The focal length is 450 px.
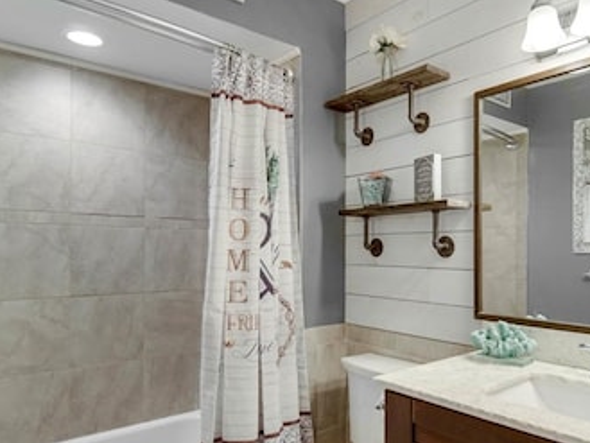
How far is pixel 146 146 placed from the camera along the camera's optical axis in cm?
259

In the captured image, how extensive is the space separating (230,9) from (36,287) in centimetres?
156

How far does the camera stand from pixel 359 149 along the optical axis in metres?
2.21

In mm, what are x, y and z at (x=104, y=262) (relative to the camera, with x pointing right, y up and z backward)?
(-964, -227, -2452)

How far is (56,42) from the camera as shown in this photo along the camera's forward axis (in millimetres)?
2210

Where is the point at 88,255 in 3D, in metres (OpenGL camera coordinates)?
(-1.03, -0.19, -2.41)

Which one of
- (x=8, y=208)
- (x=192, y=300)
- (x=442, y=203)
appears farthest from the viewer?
(x=192, y=300)

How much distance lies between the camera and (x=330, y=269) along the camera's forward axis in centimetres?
222

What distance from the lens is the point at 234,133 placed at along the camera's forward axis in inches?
75.9

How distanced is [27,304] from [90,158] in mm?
764

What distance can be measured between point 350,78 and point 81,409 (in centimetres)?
214

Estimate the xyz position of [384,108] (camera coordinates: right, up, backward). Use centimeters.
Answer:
(43, 51, -208)

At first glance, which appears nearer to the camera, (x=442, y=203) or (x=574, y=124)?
(x=574, y=124)

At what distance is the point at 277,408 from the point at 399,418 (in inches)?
29.7

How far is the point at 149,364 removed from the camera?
2.52m

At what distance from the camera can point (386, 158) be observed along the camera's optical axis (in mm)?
2055

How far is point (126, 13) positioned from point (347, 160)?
3.63ft

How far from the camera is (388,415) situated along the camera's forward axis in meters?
1.24

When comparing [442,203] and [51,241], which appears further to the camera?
[51,241]

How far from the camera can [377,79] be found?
84.3 inches

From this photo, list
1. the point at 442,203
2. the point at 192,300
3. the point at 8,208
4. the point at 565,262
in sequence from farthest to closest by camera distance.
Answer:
the point at 192,300
the point at 8,208
the point at 442,203
the point at 565,262

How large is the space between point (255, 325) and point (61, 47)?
1578 mm

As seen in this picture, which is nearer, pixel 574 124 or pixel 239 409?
pixel 574 124
